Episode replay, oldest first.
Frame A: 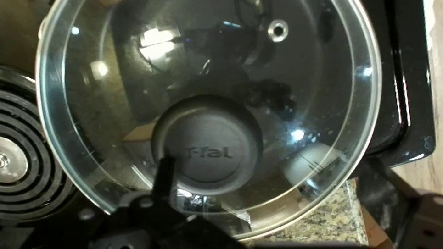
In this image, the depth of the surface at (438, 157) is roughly 57.2 inches.
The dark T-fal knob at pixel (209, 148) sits 6.3 inches from the camera.
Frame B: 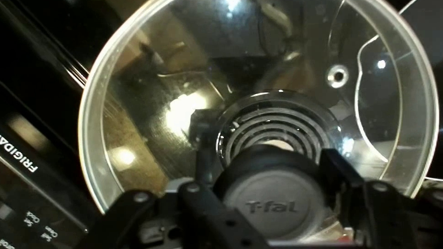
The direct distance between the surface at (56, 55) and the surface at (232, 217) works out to 16.7 inches.
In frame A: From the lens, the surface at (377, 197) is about 5.7 inches away.
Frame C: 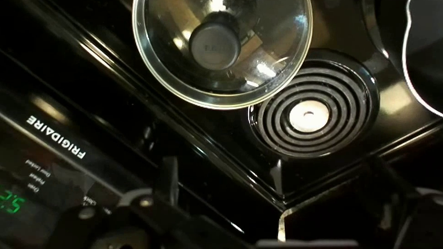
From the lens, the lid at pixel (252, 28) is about 16.3 inches away.
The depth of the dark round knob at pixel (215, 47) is 13.7 inches.
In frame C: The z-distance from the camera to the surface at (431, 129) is 18.6 inches.
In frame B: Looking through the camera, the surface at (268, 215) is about 5.6 inches away.
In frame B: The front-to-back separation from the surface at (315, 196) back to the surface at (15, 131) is 7.4 inches.
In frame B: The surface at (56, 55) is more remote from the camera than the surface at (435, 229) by 12.8 inches.
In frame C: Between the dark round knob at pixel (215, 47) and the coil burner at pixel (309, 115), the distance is 7.4 inches.
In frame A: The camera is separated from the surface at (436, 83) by 51.7 inches.
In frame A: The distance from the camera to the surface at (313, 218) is 17.9 inches.
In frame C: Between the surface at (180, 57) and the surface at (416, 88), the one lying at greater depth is the surface at (180, 57).
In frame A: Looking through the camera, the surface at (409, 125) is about 12.7 inches away.
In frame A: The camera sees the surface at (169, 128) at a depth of 6.1 inches.
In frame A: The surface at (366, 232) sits 18.6 inches from the camera.
